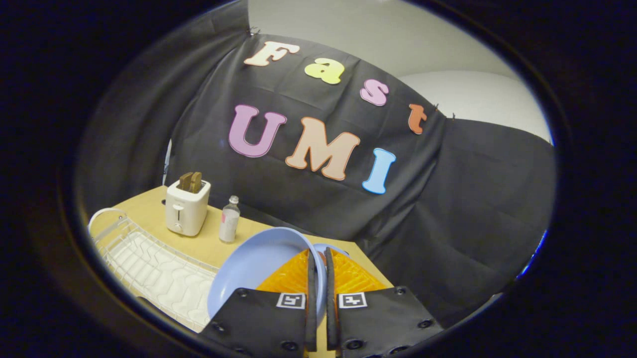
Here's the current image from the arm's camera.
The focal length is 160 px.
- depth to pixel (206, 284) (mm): 258
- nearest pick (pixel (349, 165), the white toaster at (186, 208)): white toaster at (186, 208)
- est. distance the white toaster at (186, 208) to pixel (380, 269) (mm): 1341
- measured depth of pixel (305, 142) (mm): 888
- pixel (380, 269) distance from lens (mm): 1084
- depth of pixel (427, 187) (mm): 1086
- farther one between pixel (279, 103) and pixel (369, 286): pixel (279, 103)
